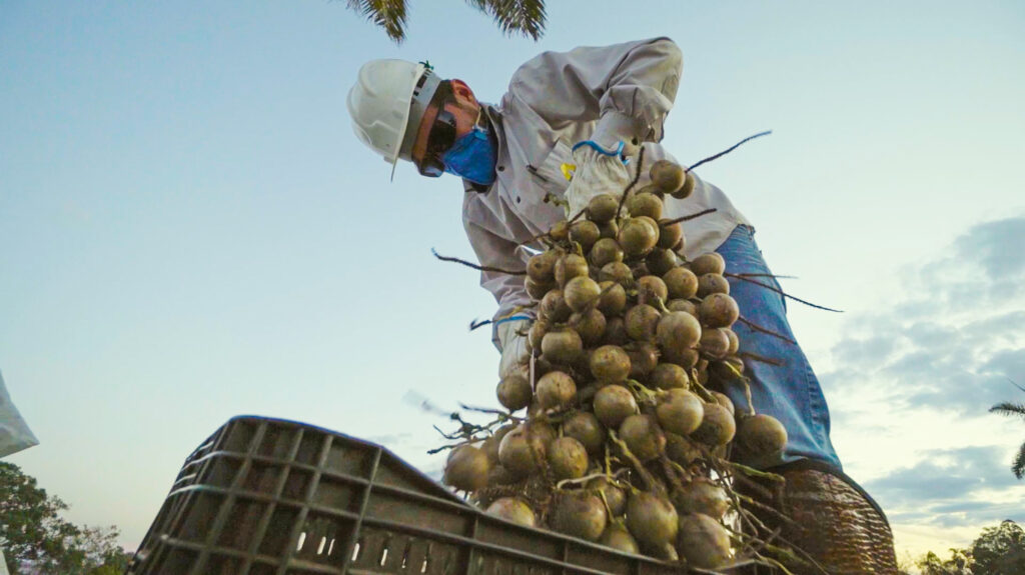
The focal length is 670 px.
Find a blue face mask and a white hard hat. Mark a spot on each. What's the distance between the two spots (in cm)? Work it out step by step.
Blue face mask: at (472, 158), depth: about 156.9 cm
White hard hat: at (390, 105), depth: about 167.5 cm
Gap across the image: about 26.0 cm
Depth gap = 167.5 - 156.9 = 10.6 cm
Total distance = sqrt(gap across the image^2 + depth gap^2) = sqrt(26.0^2 + 10.6^2) = 28.1 cm
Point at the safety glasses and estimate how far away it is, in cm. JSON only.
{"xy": [437, 144], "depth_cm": 160.7}
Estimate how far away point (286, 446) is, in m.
0.573
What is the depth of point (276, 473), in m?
0.562
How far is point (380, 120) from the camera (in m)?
1.704
